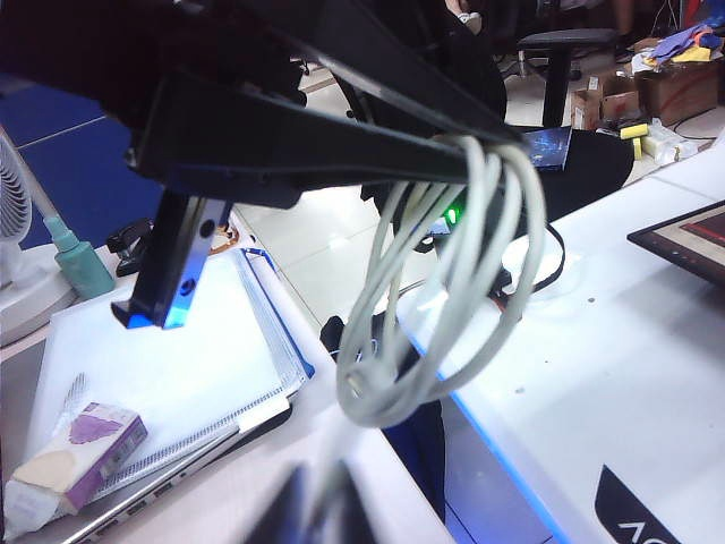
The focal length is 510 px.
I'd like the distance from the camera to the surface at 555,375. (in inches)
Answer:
roughly 15.5in
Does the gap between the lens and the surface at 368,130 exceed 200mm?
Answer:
no
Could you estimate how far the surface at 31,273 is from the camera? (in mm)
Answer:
roughly 707mm
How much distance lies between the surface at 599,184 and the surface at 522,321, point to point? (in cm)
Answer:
roughly 90.8cm
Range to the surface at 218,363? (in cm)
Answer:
roughly 47.6cm
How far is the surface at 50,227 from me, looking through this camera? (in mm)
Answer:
roughly 679mm
